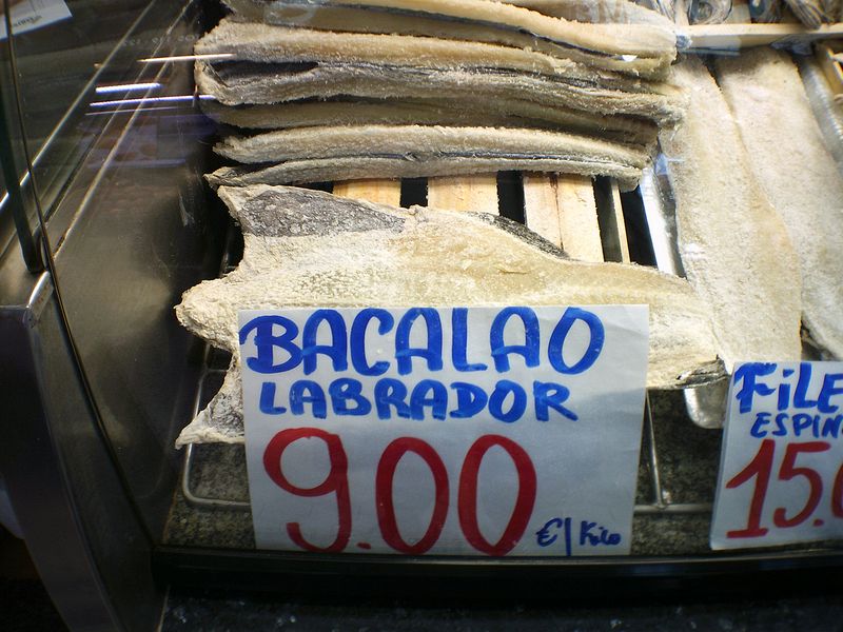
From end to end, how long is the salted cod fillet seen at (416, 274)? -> 406 millimetres
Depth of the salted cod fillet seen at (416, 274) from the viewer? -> 858 millimetres
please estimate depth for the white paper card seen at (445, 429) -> 793 millimetres
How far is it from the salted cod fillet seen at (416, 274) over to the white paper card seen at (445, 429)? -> 136 millimetres
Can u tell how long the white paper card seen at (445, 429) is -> 293 millimetres
